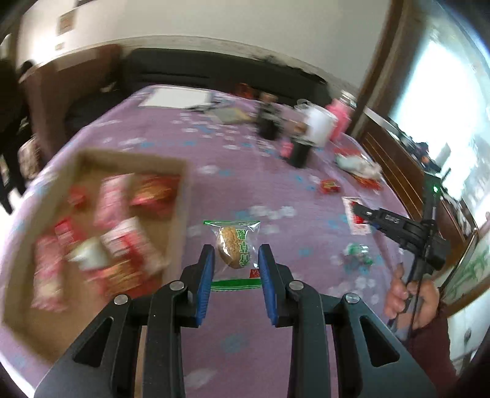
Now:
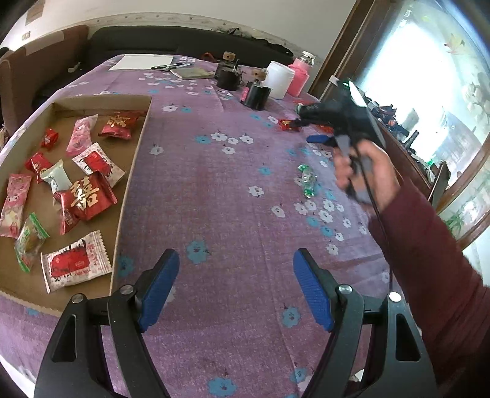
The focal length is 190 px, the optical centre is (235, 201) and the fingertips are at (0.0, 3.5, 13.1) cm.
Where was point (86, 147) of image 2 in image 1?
[120, 221]
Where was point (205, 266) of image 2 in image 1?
[239, 357]
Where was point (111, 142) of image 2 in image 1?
[146, 214]
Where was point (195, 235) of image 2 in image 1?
[232, 330]
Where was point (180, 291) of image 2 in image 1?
[214, 378]
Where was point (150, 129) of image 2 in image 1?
[188, 200]
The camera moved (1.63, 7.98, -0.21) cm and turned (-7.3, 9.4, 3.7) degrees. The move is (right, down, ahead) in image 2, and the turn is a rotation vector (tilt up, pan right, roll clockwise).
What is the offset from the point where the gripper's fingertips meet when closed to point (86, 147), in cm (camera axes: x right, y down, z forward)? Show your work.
Match in image 1: (120, 221)
Lens distortion: too large to triangulate
Depth by eye ≈ 17.5 cm
Right of the camera ≈ -18.6 cm
Down from the camera ≈ -6.7 cm
From the fingertips = (right, down, depth) - fingertips = (-18.6, -6.7, 17.5) - (0.0, 3.5, 13.1) = (-18.6, -10.2, 4.4) cm
Would closing now pinch that exact spot? no
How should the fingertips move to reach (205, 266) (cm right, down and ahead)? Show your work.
Match in image 1: (239, 357)
Lens distortion: too large to triangulate
Depth by eye ≈ 16.3 cm
Right of the camera ≈ -2.7 cm
Down from the camera ≈ 5.9 cm
From the fingertips = (right, down, depth) - fingertips = (-2.7, 5.9, 16.3) - (0.0, 3.5, 13.1) = (-2.7, 2.4, 3.2) cm
Would closing now pinch that exact spot? no
